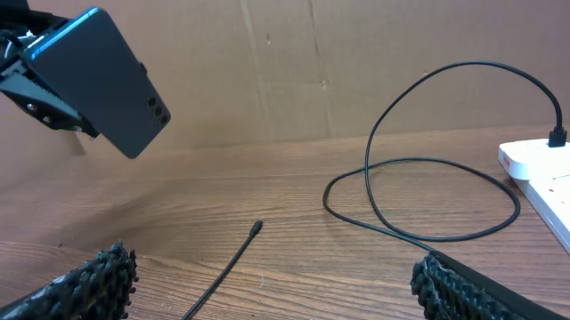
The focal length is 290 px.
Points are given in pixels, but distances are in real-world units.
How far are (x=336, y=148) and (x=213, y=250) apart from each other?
32.3cm

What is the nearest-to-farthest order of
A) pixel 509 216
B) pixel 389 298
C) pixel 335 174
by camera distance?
pixel 389 298, pixel 509 216, pixel 335 174

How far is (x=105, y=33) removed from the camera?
0.26 metres

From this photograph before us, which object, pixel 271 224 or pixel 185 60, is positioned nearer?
pixel 271 224

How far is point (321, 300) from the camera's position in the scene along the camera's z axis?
0.29 meters

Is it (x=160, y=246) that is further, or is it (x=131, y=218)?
(x=131, y=218)

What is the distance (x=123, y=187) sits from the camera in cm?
65.1

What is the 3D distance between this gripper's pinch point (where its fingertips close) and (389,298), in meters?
0.23

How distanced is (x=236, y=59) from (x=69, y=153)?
0.74 meters

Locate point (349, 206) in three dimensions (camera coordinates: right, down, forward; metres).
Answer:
(0.095, 0.068, 0.411)

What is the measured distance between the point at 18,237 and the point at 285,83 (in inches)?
23.81

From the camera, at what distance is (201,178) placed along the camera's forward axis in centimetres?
60.4

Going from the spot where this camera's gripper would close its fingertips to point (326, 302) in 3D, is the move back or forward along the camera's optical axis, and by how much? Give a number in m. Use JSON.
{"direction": "forward", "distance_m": 0.188}

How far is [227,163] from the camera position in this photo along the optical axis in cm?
64.3

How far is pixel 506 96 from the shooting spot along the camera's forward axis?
1.663ft

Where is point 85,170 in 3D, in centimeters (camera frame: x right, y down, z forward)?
(-56.4, 3.3, 81.8)

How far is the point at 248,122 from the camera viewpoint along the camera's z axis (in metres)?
0.70

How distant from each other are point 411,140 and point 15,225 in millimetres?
821

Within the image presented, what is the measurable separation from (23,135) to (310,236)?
38.14 inches

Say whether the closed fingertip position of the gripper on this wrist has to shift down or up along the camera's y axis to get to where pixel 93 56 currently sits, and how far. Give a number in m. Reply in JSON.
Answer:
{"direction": "up", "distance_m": 0.126}

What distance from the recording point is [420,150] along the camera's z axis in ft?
1.66

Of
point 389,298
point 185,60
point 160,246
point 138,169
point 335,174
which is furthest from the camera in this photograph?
point 138,169

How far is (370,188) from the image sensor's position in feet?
1.45

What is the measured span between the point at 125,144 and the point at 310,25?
0.41 metres

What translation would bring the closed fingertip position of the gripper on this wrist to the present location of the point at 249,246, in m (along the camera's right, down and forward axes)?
(-0.043, 0.081, 0.285)

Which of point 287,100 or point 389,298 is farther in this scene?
point 287,100

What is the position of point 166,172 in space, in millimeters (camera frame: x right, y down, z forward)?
(-268, 33, 670)
